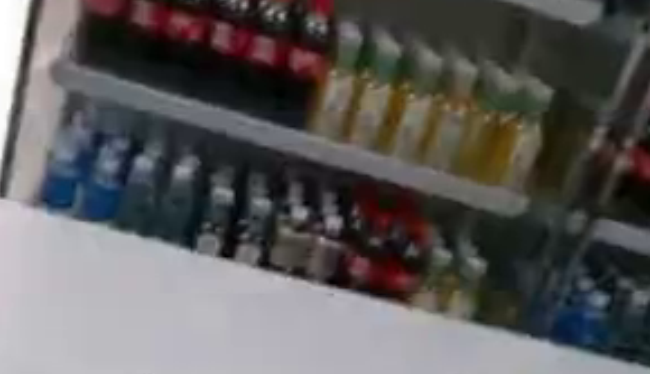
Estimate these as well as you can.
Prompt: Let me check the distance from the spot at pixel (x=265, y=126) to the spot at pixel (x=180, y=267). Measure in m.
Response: Close to 0.780 meters.

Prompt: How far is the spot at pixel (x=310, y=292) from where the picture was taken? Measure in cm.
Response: Somewhere near 55.4 centimeters.

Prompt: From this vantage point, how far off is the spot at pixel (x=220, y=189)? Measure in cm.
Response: Its depth is about 135.7 centimeters.

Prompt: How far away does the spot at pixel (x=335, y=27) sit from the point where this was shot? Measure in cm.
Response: 133.8 centimeters or so.

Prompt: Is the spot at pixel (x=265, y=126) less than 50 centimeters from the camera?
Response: No.

